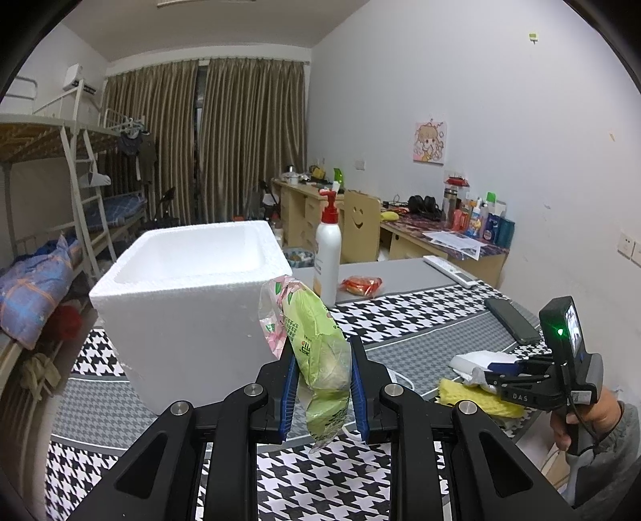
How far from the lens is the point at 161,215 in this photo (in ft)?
8.684

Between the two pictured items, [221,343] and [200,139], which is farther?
[200,139]

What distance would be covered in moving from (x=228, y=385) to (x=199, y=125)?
393.6 centimetres

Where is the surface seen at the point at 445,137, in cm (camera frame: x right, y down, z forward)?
(79.2, -91.6, 126.0)

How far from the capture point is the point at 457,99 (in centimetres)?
106.7

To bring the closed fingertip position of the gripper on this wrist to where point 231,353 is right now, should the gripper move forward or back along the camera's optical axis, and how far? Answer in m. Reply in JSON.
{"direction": "forward", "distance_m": 0.060}

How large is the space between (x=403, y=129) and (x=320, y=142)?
1708 mm

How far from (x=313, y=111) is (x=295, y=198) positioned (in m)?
1.702

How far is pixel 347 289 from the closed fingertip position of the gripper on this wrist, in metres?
0.362

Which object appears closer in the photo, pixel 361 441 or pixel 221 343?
pixel 221 343

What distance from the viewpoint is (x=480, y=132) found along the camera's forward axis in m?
1.017

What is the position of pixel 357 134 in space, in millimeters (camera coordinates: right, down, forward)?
(350, -1476, 2188)

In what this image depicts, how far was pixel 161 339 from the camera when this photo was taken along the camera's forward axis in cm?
16.2

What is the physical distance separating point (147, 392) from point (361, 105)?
2.665 meters

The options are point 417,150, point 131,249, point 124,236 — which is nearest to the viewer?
point 131,249

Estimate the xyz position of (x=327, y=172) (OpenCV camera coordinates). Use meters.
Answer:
(0.065, -1.343, 2.913)

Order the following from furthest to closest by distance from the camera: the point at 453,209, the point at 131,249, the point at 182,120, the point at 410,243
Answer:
the point at 182,120 → the point at 453,209 → the point at 410,243 → the point at 131,249

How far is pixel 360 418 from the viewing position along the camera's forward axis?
74 millimetres

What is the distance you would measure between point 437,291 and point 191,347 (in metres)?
0.512

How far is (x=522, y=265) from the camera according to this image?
95.3 cm

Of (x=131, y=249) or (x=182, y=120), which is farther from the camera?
(x=182, y=120)

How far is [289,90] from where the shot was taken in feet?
9.738

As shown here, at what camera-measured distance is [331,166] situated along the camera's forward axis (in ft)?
9.261

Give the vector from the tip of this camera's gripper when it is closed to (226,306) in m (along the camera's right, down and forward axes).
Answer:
(-0.070, -0.015, 0.039)

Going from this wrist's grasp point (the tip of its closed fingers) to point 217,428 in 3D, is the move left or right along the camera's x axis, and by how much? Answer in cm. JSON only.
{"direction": "left", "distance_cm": 3.1}

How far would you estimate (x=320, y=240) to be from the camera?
15.69 inches

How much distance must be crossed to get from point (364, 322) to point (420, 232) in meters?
0.764
